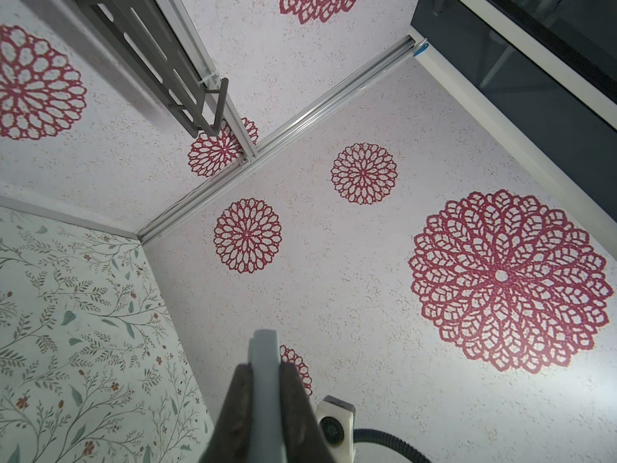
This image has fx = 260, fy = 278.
Taking pixel column 46, row 301 as the closer one, how much farther is pixel column 288, row 210? A rough figure will do.
Answer: 39 cm.
Please give distance of pixel column 46, row 301 from pixel column 289, row 241. A rough figure will do.
Answer: 53 cm.
I want to know how far pixel column 260, row 152 is from the camera. A rough figure will do.
Answer: 75 cm.
